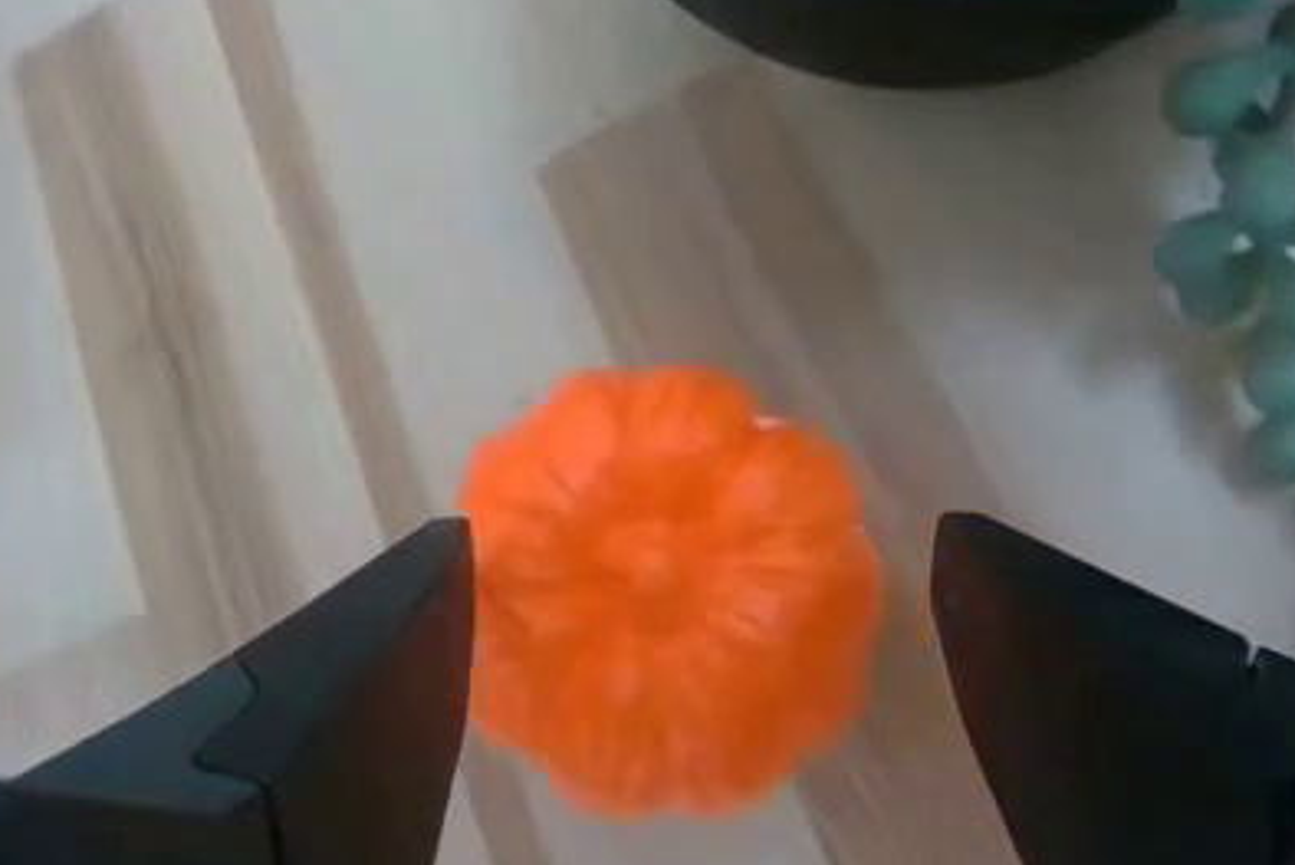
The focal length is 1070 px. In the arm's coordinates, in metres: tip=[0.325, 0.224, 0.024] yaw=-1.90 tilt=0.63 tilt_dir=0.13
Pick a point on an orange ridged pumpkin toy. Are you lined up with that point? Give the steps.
Orange ridged pumpkin toy: at (678, 567)
Where the gripper would land, going straight down: (716, 550)
Offset right in the picture: about -0.005 m
Offset up in the picture: about -0.002 m
Picture right, in the arm's axes = (cos(yaw), sin(yaw)) = (cos(-1.90), sin(-1.90)) = (-0.323, -0.946)
Picture up, in the arm's axes = (-sin(yaw), cos(yaw)) = (0.946, -0.323)
Move = offset right * picture right + offset up * picture up = -0.005 * (-0.323, -0.946) + (-0.002) * (0.946, -0.323) = (0.000, 0.005) m
Goal = tip + move = (0.325, 0.224) + (0.000, 0.005) = (0.325, 0.229) m
Distance to move = sqrt(0.000^2 + 0.005^2) = 0.005 m
Lined up (within 0.02 m)? 0.005 < 0.02, so yes
